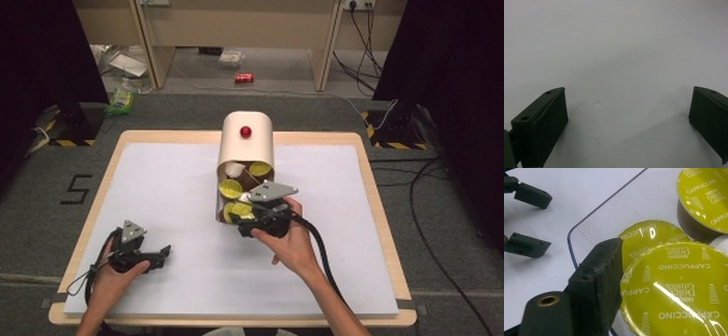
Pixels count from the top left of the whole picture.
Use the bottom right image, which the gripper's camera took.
Is distance camera to the yellow-lidded cappuccino capsule at pixel (x=685, y=296) smaller than 0.04 metres? True or false?
Answer:
False
Determine whether the spot at pixel (x=514, y=283) is located at a distance greater than 0.1 metres from the camera. True or false?
Answer:
True
The spot at pixel (x=604, y=327) is less than 0.04 metres from camera, true? True or false?
Answer:
False
How far back from the lens is the spot at pixel (x=606, y=265), in m? Reply in plain English.
Answer:
About 0.080 metres.
Is the spot at pixel (x=674, y=301) nearer than 0.04 metres to the camera or not? True or false?
Answer:
False
Calculate the distance from the yellow-lidded cappuccino capsule at pixel (x=685, y=296) to the spot at pixel (x=677, y=304). Measure in m. Reply in plain English.
Answer:
My estimate is 0.004 metres.
